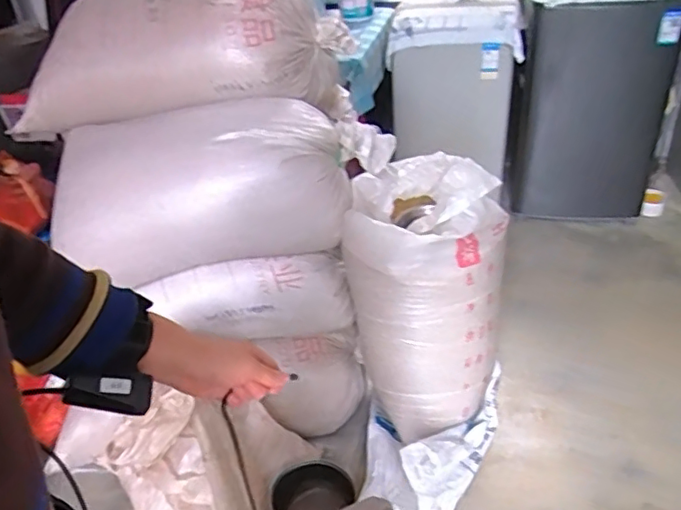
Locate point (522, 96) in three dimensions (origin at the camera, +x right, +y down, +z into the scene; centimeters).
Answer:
(65.8, -57.3, 207.2)

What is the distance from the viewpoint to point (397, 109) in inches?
98.28

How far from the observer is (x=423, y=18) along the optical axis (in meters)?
2.04

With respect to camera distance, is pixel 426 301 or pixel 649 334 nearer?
pixel 426 301

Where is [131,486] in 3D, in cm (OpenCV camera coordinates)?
(-49.3, 54.6, 135.2)

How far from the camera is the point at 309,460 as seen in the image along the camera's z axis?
1396mm

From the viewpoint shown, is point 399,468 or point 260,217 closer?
point 260,217

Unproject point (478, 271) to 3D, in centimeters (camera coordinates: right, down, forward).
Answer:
(31.2, 3.7, 129.4)

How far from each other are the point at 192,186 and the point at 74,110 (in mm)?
404

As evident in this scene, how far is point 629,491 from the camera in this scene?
1341 millimetres

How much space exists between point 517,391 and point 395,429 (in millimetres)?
383

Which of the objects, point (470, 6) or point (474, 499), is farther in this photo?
point (470, 6)

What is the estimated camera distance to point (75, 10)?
1384 mm

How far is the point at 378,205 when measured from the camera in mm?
1336

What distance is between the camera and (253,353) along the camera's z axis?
0.59 m

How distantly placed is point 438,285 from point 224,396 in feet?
2.43

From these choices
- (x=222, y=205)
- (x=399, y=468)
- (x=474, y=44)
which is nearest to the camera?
(x=222, y=205)

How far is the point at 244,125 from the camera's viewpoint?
126.7 centimetres

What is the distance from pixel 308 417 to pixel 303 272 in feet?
1.27

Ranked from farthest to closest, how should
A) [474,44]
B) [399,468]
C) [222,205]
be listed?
1. [474,44]
2. [399,468]
3. [222,205]

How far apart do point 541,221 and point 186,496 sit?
1.67m

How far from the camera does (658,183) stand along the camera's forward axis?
94.42 inches

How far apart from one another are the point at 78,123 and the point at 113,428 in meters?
0.72
